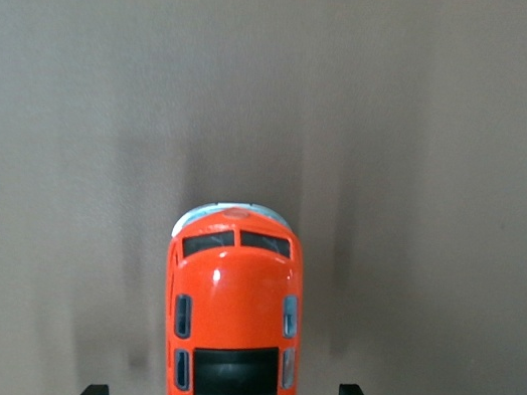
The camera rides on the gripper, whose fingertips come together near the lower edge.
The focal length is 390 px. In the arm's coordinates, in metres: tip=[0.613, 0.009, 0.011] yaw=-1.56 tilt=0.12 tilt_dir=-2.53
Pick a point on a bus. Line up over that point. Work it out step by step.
Bus: at (233, 272)
Spot straight below the gripper: (225, 391)
Error right in the picture ≈ 0.005 m
Error up in the picture ≈ 0.059 m
Picture right, in the arm's axes = (cos(yaw), sin(yaw)) = (cos(-1.56), sin(-1.56)) = (0.011, -1.000)
Picture up, in the arm's axes = (-sin(yaw), cos(yaw)) = (1.000, 0.011)
Move = error right · picture right + error up · picture up = 0.005 · (0.011, -1.000) + 0.059 · (1.000, 0.011) = (0.059, -0.004) m
Target = tip + move = (0.613, 0.009) + (0.059, -0.004) = (0.672, 0.005) m
Distance to move = √(0.059² + (-0.004)²) = 0.059 m
Lined up before moving (within 0.02 m)? 0.059 ≥ 0.02, so no
